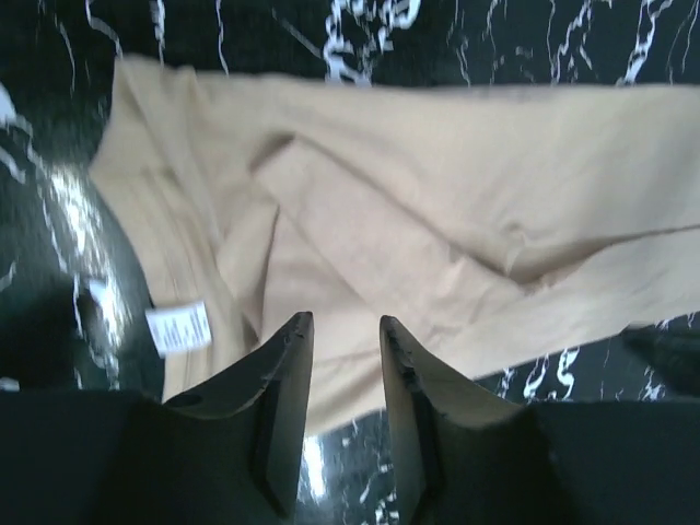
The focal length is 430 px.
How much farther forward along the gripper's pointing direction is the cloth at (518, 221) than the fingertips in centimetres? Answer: It's 14.6 cm.
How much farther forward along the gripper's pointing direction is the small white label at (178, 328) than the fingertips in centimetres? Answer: It's 4.8 cm.
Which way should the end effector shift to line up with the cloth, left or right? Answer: Right, judging by the image.
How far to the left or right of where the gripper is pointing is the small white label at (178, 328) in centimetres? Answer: 9.8 cm left, approximately.
